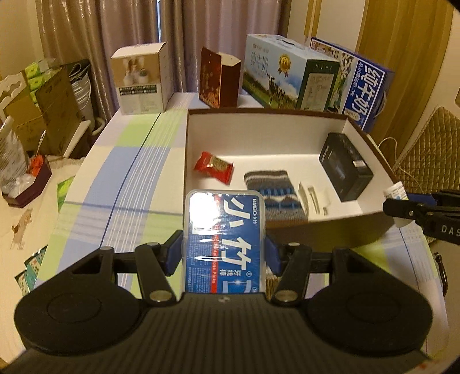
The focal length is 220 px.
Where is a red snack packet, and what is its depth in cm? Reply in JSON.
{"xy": [213, 167], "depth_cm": 39.3}
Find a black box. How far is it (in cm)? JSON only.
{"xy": [345, 165], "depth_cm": 36.3}
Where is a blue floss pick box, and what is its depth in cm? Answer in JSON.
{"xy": [224, 230], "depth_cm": 13.1}
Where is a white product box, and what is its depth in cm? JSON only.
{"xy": [141, 78], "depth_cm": 47.8}
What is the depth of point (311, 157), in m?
0.47
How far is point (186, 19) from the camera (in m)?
1.05
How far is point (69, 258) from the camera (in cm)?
27.8
